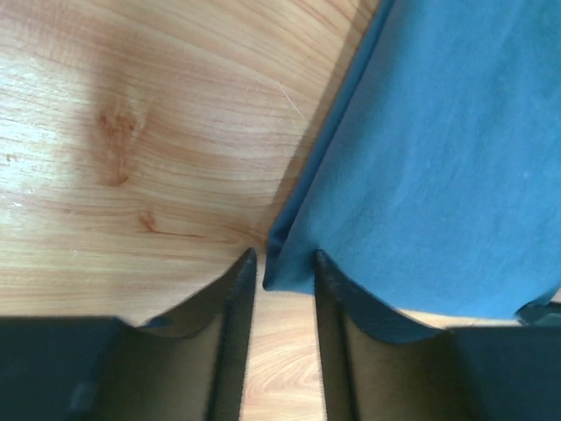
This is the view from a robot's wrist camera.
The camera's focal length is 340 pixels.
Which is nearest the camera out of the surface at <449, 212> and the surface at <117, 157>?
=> That would be the surface at <117, 157>.
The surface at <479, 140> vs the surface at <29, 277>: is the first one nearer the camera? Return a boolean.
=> false
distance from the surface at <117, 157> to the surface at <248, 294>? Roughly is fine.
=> 0.06 m or so.
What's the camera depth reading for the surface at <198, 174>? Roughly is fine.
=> 0.13 m.
